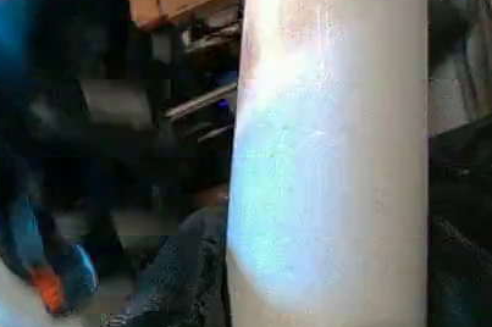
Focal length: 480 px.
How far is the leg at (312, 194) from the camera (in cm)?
9.0
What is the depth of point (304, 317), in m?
0.08
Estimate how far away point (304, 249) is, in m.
0.08
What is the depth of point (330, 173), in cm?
8.3
